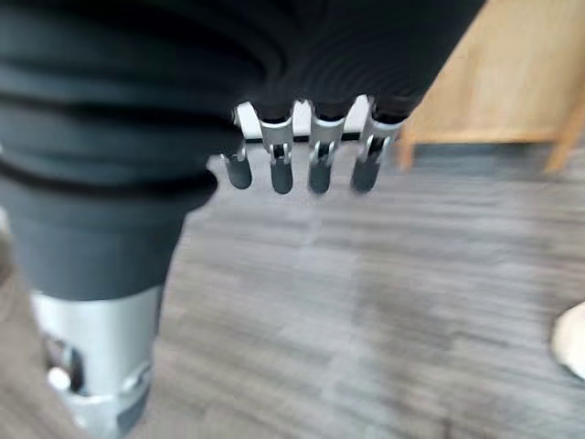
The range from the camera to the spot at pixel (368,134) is 140 mm.
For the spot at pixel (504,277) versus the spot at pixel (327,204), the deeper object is the spot at pixel (327,204).
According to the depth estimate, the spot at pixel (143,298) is 86 mm from the camera.
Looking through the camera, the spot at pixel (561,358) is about 427 mm away.
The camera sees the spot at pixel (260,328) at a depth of 618 mm.
